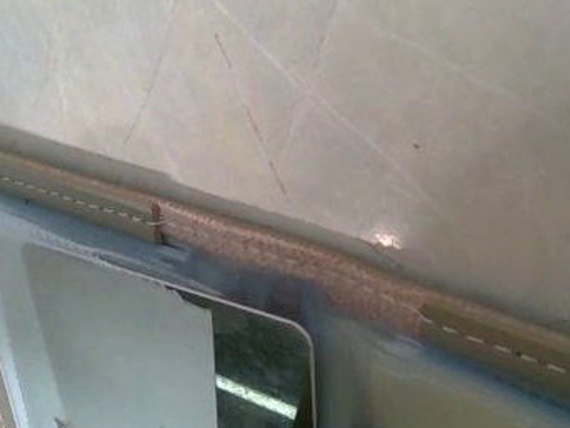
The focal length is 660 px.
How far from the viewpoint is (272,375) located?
0.09 meters

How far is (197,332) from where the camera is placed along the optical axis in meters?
0.09

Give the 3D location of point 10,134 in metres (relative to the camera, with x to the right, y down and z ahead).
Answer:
(-0.048, -0.014, 0.118)

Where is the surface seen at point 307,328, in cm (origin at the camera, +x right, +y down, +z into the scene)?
(0.3, 1.5, 8.5)

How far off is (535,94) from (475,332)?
0.03m

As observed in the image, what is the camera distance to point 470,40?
66mm

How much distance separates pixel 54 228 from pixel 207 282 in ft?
0.10

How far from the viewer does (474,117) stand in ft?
0.23

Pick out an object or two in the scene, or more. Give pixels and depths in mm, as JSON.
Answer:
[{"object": "card holder", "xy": [105, 340], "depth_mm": 109}, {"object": "black card", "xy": [264, 377], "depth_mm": 90}]

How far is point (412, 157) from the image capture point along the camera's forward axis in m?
0.07

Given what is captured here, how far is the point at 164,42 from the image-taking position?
3.52 inches

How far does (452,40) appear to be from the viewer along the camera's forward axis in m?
0.07

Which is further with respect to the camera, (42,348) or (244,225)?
(42,348)

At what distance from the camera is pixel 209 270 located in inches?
3.72

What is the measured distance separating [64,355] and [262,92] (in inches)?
2.61

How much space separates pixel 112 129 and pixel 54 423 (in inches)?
2.59

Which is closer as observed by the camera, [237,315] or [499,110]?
[499,110]

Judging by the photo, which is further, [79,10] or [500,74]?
[79,10]
